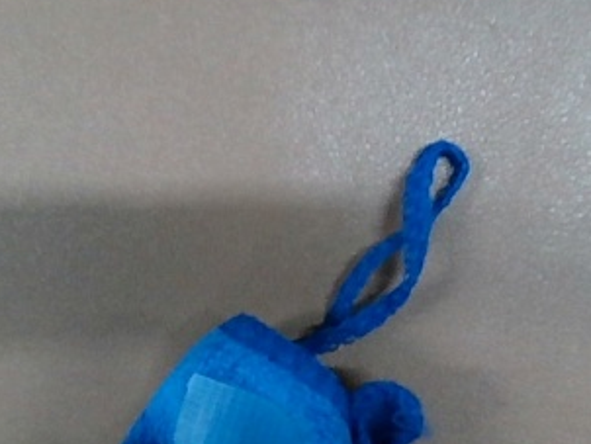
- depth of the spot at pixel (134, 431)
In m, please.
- about 0.133 metres
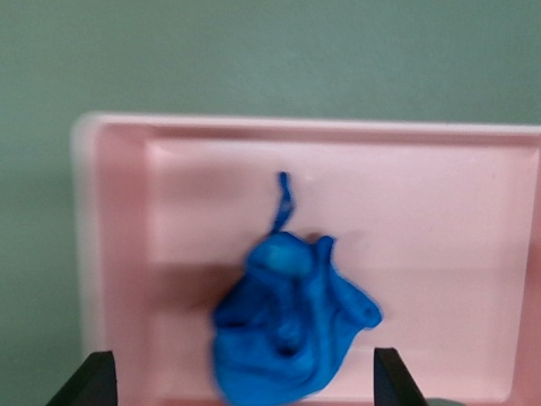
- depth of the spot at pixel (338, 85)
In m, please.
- about 0.324 metres
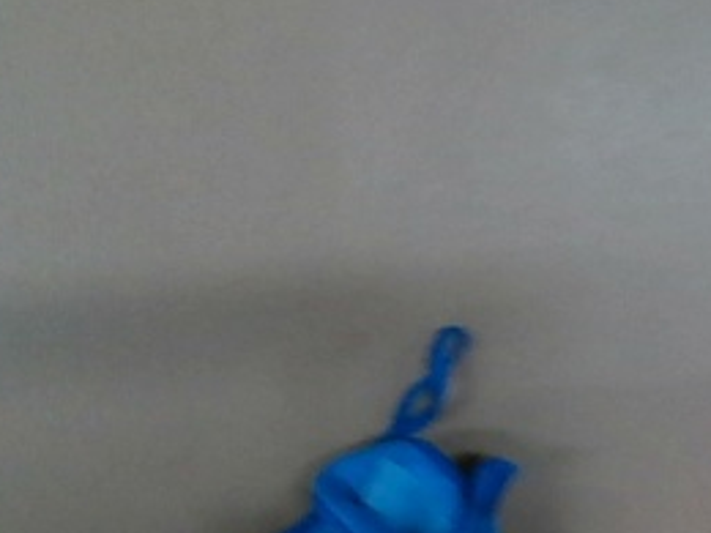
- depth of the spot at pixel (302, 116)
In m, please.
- about 0.372 metres
